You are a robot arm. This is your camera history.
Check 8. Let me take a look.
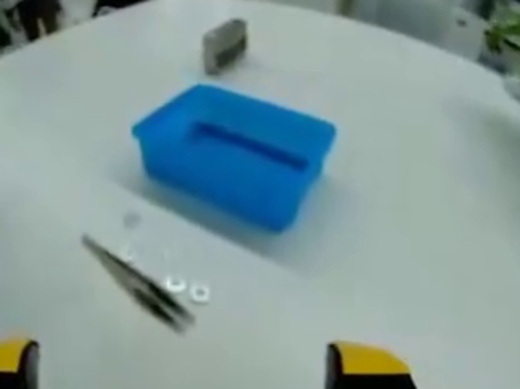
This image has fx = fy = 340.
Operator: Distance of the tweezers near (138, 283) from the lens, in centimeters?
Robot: 24.5 centimeters.
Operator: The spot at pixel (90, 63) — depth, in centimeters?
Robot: 55.6 centimeters.
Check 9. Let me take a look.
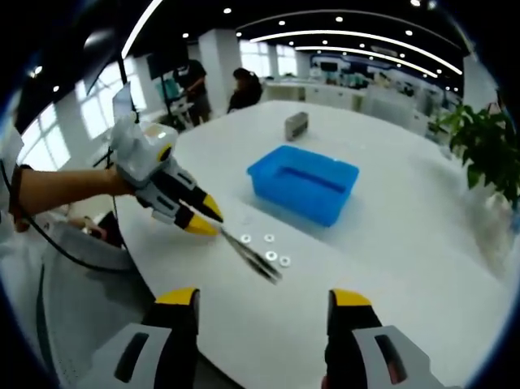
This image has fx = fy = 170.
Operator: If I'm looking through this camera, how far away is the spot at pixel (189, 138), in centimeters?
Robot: 64.6 centimeters.
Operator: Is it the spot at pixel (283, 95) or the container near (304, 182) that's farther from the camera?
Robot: The spot at pixel (283, 95).
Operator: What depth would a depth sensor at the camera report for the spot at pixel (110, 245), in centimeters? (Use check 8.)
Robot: 26.7 centimeters.
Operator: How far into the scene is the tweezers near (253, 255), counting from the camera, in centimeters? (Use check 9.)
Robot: 23.4 centimeters.
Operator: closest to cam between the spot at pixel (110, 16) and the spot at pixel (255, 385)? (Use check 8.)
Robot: The spot at pixel (255, 385).
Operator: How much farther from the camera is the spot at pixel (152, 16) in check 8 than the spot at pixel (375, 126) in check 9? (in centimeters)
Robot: 20.2 centimeters.
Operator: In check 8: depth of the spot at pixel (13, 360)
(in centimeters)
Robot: 6.9 centimeters.
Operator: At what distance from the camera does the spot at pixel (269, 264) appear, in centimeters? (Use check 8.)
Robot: 27.6 centimeters.
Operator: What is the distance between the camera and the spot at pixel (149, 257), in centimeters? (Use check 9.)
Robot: 24.2 centimeters.
